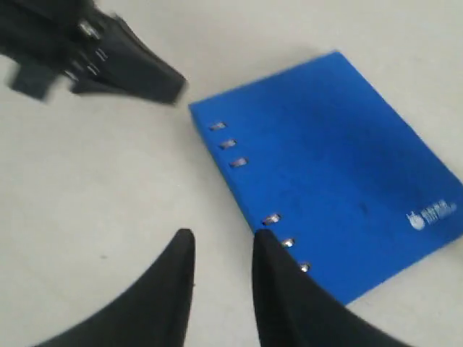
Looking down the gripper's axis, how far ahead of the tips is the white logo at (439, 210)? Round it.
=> Around 11 centimeters
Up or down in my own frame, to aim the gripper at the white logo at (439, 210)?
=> Down
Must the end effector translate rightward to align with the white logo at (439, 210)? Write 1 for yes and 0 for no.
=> 1
